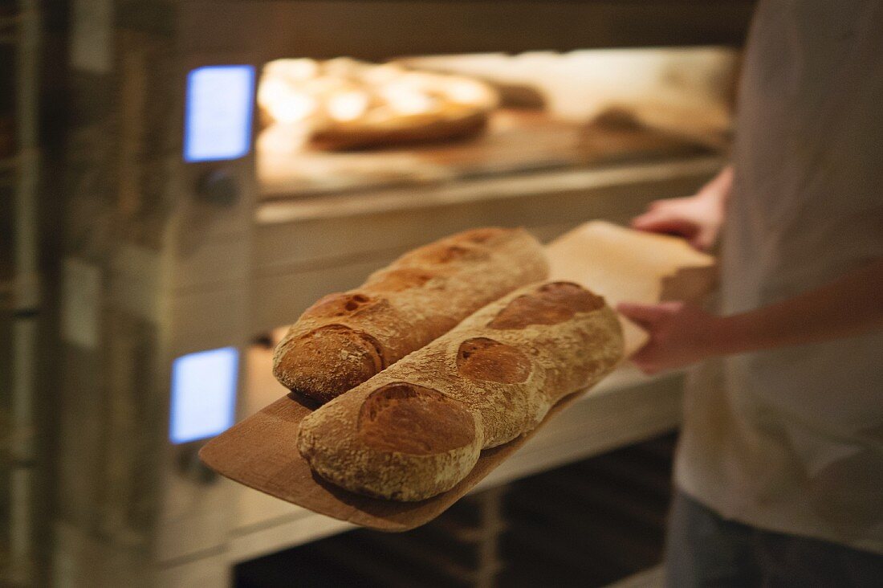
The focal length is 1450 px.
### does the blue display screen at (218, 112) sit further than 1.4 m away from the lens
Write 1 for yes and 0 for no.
1

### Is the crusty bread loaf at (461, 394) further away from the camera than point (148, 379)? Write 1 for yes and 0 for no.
0

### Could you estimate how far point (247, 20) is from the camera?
Looks like 2.12 m.

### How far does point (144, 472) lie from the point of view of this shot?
It's roughly 2.22 m from the lens.

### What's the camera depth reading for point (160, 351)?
Approximately 2.14 m.

